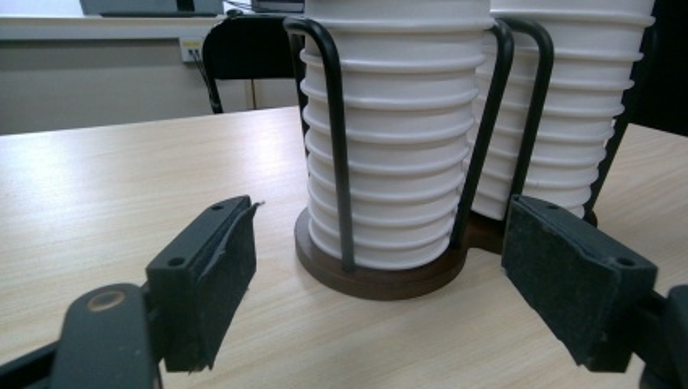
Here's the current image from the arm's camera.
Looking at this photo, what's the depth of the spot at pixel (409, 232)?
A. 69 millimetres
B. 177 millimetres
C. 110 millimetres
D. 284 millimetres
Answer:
B
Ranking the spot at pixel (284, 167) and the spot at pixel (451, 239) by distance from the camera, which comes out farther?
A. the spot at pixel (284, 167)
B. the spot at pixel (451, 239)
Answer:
A
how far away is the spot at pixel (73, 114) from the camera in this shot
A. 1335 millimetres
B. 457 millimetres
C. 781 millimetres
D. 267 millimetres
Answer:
A
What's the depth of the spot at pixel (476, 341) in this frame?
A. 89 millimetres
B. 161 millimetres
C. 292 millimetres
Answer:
B
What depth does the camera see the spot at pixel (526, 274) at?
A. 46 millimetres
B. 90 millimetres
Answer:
B
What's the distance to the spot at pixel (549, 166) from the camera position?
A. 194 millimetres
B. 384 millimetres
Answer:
A
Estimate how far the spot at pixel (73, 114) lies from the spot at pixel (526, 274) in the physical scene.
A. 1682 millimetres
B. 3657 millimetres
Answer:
A
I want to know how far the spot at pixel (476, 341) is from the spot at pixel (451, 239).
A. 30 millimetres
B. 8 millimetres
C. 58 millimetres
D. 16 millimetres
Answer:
C
